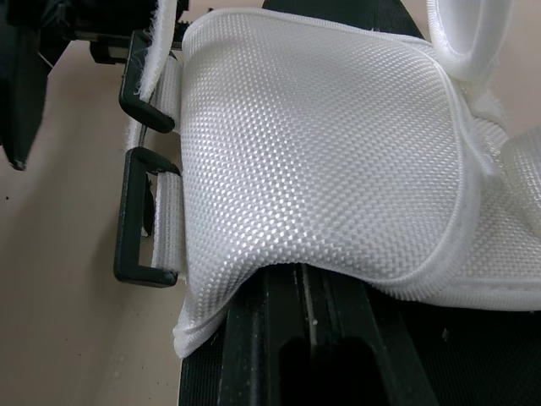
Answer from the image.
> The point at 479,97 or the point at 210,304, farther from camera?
the point at 479,97
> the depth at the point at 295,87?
8.9 centimeters
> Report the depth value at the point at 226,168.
7.5 centimeters
